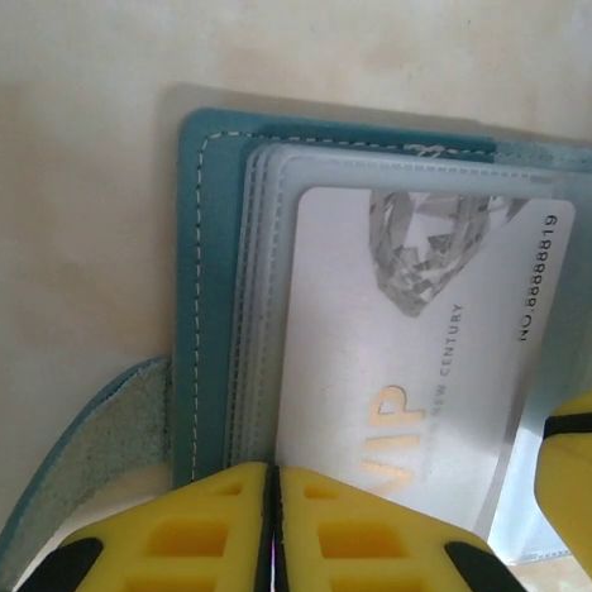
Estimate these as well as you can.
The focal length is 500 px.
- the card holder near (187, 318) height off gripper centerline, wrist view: Up 35 mm
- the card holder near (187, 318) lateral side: Left
